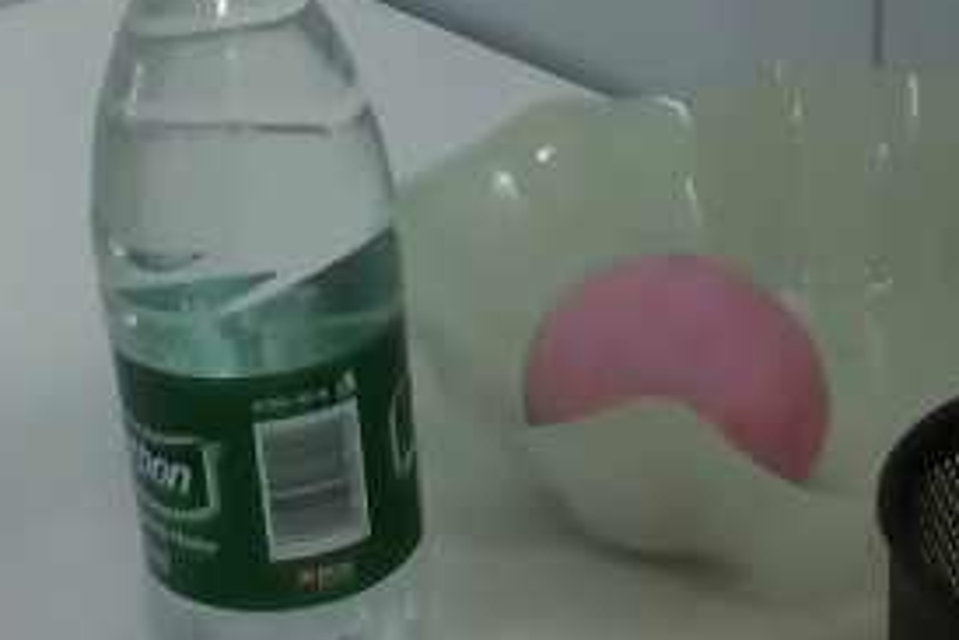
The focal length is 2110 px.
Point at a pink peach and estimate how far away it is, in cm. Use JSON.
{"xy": [680, 368], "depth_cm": 45.4}
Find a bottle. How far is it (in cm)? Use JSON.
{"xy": [253, 326], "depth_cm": 39.9}
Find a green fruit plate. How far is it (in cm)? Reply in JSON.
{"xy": [936, 239], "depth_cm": 56.1}
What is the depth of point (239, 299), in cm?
39.7
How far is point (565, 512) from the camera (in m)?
0.503
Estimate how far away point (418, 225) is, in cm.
54.1
